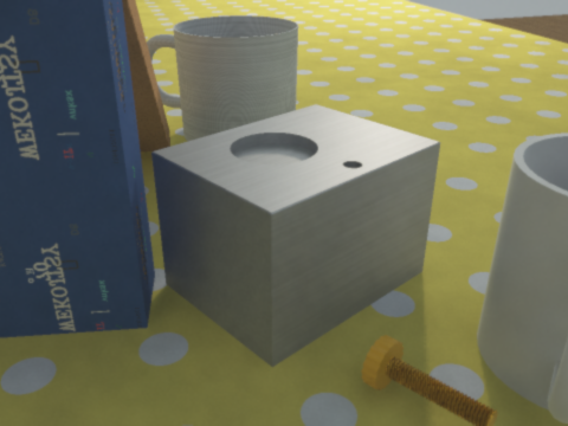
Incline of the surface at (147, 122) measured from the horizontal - 42°
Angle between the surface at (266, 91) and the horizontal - 89°
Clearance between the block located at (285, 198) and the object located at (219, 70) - 0.109m
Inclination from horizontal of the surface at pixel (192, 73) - 89°
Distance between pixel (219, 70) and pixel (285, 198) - 0.217m
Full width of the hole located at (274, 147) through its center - 0.038m
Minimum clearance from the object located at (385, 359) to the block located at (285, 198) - 0.029m
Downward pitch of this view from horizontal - 28°
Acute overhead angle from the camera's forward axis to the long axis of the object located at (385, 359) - 49°
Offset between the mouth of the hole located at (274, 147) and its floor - 0.005m
